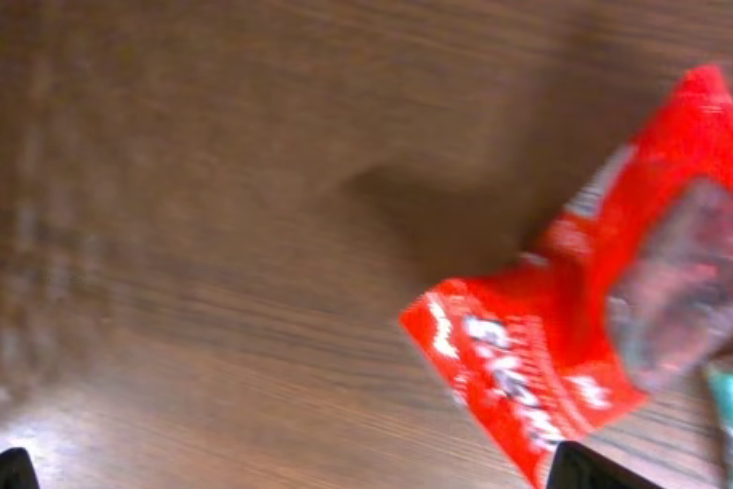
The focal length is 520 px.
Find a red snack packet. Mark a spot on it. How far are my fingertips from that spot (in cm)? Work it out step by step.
Where the fingertips would meet: pixel (292, 476), depth ≈ 9.5 cm
Red snack packet: pixel (561, 336), depth ≈ 19.8 cm
Forward = object depth − fingertip depth = 19.8 − 9.5 = 10.3 cm
Right of the fingertips ≈ 10.2 cm
Down from the fingertips ≈ -1.6 cm
Straight-line distance = √(forward² + right² + down²) = √(10.3² + 10.2² + (-1.6)²) = 14.6 cm
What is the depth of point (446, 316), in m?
0.208
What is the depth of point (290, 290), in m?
0.269
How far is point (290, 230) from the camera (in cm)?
26.4
